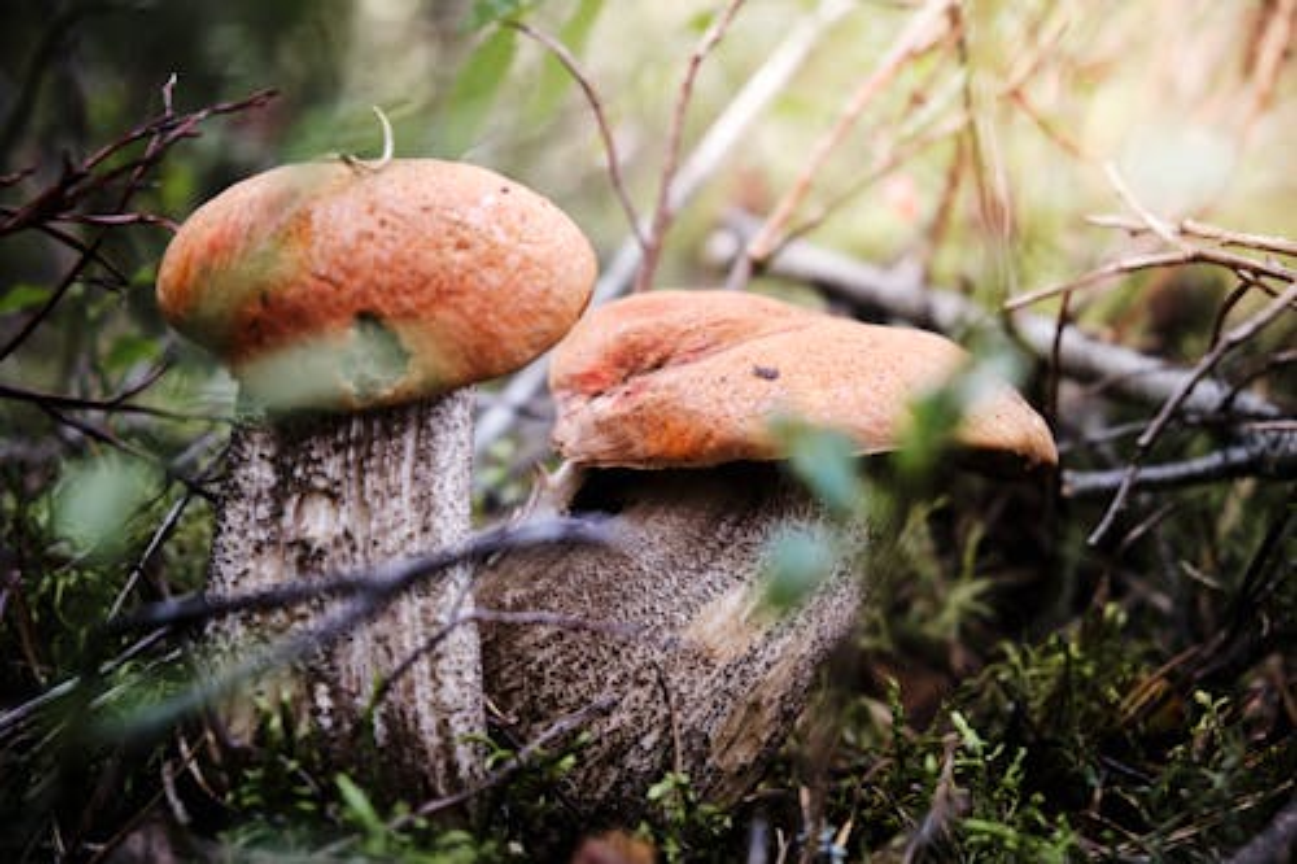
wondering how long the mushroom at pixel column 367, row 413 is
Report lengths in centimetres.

10.7

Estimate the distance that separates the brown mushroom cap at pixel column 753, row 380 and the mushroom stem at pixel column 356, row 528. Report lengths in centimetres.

8.0

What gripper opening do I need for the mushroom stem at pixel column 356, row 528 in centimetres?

5.0

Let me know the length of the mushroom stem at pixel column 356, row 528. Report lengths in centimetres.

7.2

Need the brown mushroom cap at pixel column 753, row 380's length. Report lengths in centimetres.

10.1

